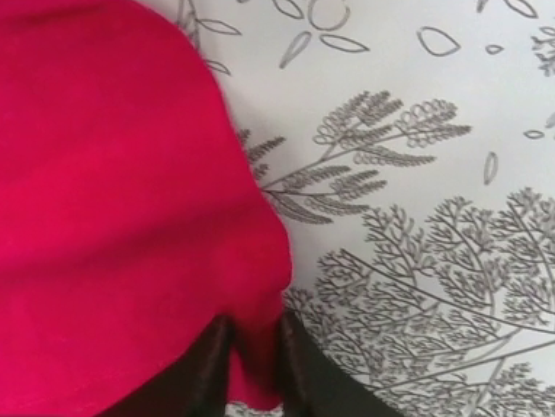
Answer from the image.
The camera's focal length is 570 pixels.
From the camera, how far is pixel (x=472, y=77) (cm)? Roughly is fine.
roughly 13 centimeters

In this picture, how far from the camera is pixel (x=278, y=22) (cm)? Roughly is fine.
roughly 12 centimeters

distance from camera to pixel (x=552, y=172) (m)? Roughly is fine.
roughly 0.13 meters

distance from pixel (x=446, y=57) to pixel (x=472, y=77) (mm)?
roughly 7 millimeters

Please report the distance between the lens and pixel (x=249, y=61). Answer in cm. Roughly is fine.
roughly 13 centimeters

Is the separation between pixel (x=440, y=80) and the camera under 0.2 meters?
yes

